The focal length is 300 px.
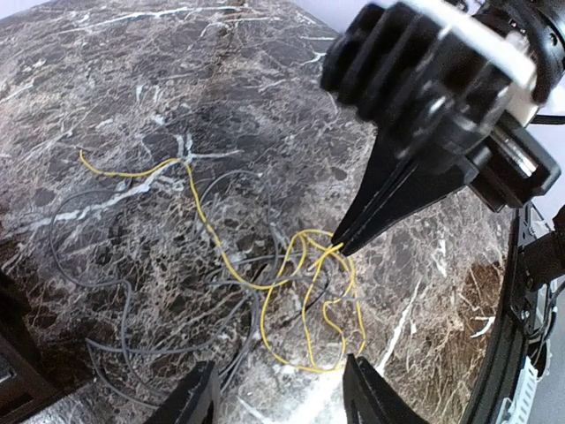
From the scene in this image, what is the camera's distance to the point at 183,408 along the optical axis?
64 mm

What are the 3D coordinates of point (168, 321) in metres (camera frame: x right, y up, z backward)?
(-0.064, -0.065, -0.167)

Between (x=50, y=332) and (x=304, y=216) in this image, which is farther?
(x=304, y=216)

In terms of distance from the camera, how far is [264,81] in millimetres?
309

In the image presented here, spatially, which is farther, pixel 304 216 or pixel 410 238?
pixel 410 238

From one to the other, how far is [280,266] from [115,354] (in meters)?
0.124

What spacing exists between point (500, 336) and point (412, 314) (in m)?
0.147

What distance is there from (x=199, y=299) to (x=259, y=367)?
5.8 cm

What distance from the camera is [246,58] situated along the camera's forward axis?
322 mm

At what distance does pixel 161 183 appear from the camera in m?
0.209

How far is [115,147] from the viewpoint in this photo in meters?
0.210

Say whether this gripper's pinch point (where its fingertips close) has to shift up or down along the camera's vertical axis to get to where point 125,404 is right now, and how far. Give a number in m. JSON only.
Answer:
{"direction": "down", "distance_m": 0.054}

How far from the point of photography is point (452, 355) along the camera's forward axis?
0.725ft

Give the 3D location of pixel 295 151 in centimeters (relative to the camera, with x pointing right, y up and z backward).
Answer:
(1.8, 5.6, -27.0)

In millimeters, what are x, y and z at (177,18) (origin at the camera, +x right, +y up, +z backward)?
(-128, 253, -325)

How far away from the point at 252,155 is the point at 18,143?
0.661ft

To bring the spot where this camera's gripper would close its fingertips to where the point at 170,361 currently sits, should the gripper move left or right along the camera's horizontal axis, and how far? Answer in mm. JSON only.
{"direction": "left", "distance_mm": 63}

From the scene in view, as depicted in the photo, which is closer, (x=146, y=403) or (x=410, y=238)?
(x=146, y=403)

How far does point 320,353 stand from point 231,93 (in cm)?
24.4

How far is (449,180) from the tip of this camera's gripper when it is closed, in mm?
97

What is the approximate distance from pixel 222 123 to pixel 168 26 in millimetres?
181

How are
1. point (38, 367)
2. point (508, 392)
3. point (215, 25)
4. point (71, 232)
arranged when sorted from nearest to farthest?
point (38, 367) → point (71, 232) → point (508, 392) → point (215, 25)

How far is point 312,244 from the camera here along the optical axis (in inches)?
9.00

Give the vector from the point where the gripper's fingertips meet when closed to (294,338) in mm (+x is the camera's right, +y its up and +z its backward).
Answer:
(10, -28, -95)

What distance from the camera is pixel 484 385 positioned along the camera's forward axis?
0.706ft

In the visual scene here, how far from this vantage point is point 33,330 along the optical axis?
0.131 m

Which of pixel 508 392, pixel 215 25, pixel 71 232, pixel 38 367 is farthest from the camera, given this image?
pixel 215 25
